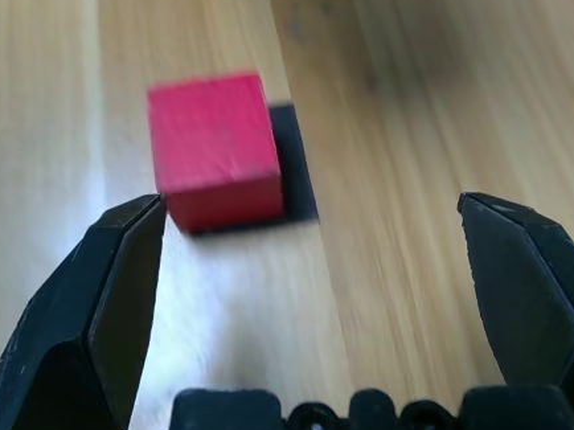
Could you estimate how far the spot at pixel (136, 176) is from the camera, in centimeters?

Approximately 20.0 centimeters.

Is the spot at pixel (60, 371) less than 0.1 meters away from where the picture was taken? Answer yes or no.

yes

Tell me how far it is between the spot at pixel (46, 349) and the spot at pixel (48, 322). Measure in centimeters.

They're about 0.6 centimeters apart.

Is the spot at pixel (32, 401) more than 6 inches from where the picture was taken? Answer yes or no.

no

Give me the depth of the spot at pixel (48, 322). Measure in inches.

3.1 inches or so.

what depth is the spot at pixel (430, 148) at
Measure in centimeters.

I'd say 20.7 centimeters.

